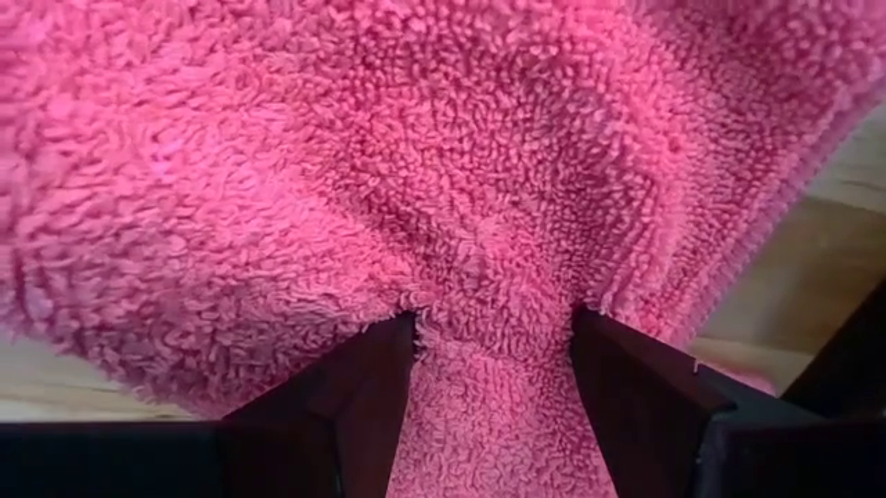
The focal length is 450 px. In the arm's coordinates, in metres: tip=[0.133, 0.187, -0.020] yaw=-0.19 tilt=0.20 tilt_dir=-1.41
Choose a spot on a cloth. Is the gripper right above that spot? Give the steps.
Cloth: pixel (492, 346)
Spot straight below the gripper: (494, 324)
Gap right in the picture ≈ -0.002 m
Gap up in the picture ≈ -0.002 m
Picture right, in the arm's axes = (cos(yaw), sin(yaw)) = (cos(-0.19), sin(-0.19)) = (0.982, -0.189)
Picture up, in the arm's axes = (-sin(yaw), cos(yaw)) = (0.189, 0.982)
Move = gap right × picture right + gap up × picture up = -0.002 × (0.982, -0.189) + (-0.002) × (0.189, 0.982) = (-0.002, -0.002) m
Goal = tip + move = (0.133, 0.187) + (-0.002, -0.002) = (0.131, 0.185) m
Distance to move = √((-0.002)² + (-0.002)²) = 0.003 m
Lined up (within 0.02 m)? 0.003 < 0.02, so yes
